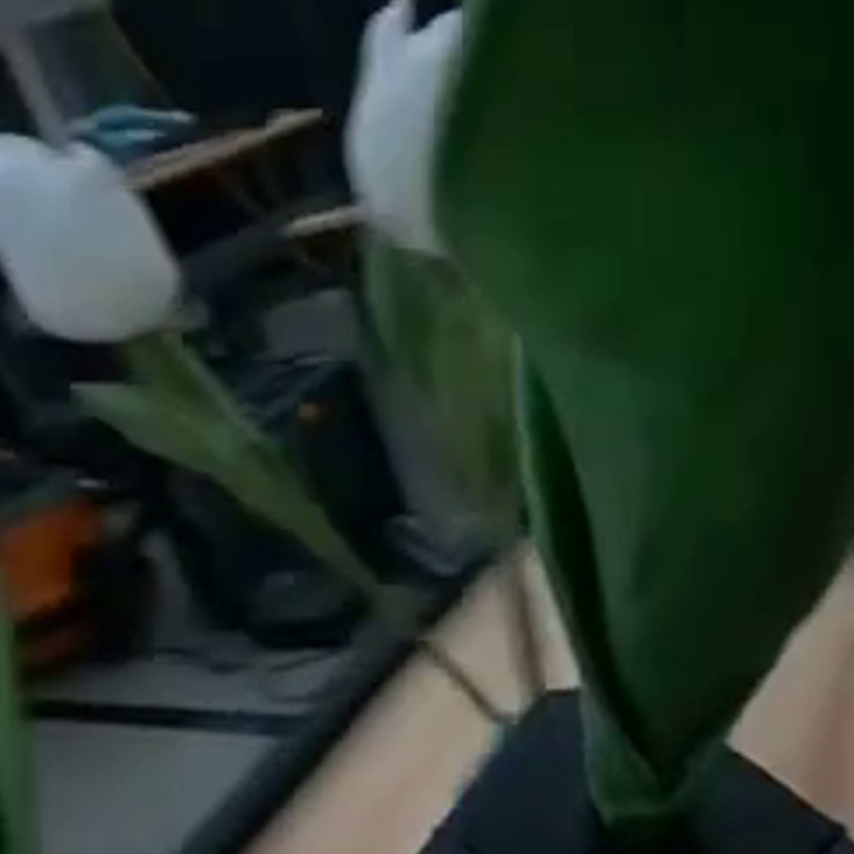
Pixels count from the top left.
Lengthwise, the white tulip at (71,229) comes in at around 5 cm.
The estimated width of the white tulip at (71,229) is 3 cm.
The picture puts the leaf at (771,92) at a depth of 5 cm.
